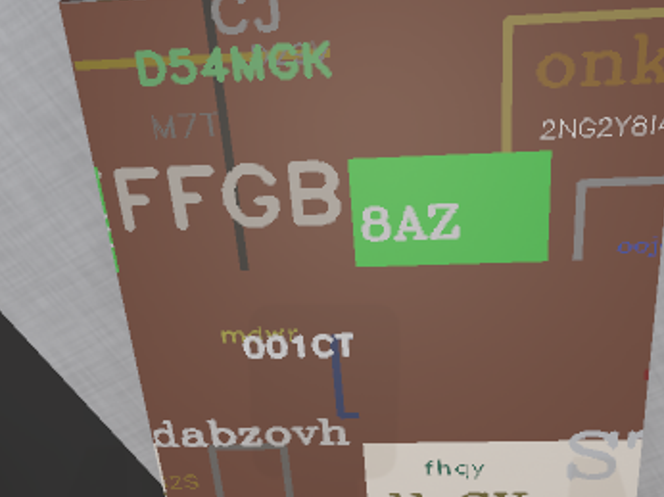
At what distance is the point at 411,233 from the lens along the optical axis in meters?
0.208

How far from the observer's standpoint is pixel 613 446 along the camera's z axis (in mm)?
238

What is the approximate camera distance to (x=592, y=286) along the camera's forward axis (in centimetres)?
21.3

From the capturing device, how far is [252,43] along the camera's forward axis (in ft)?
0.611

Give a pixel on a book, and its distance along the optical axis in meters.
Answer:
(390, 267), 0.213 meters

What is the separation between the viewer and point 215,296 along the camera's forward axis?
0.723 feet

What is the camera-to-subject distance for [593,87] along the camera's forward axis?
188mm

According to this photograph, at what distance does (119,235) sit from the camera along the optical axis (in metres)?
0.213
